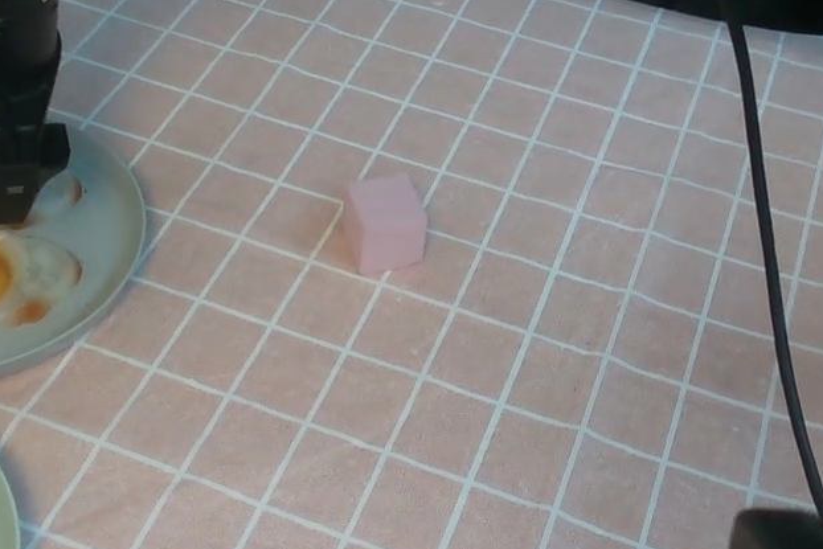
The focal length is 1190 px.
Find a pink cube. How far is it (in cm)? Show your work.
Position in the image: (384, 218)
Edge pixels: (372, 179), (397, 267)
Size in pixels = sqrt((397 - 372)**2 + (267 - 179)**2) = 91 px
Real size ~ 5.0 cm
Distance = focal length * real size / size in pixels = 1190 * 5.0 / 91 = 65.4 cm
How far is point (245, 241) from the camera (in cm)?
66.0
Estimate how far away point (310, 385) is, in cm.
59.2
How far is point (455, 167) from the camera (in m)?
0.717
